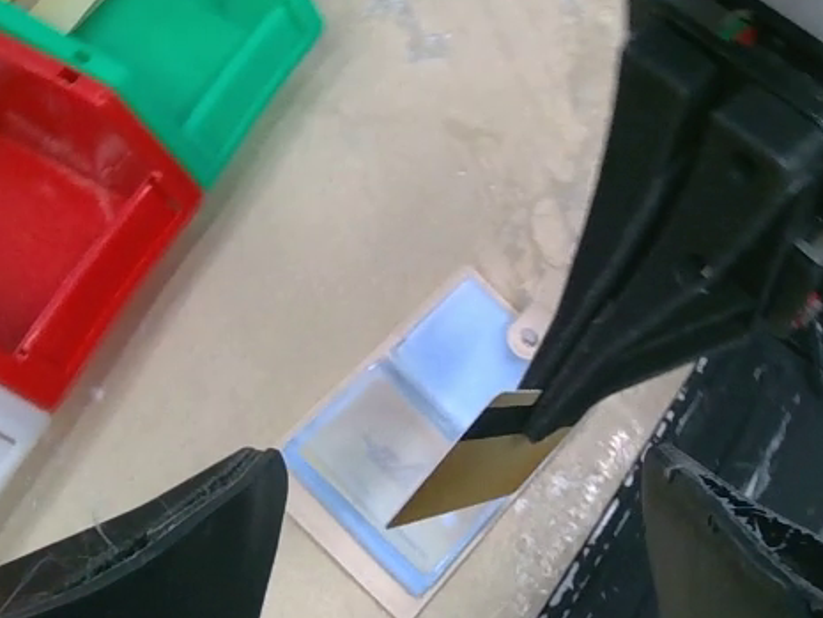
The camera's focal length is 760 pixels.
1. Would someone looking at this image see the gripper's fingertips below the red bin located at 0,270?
Yes
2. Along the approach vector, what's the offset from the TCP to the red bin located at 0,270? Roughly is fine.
About 7 inches
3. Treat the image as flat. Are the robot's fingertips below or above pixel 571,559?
Above
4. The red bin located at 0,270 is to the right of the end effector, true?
No
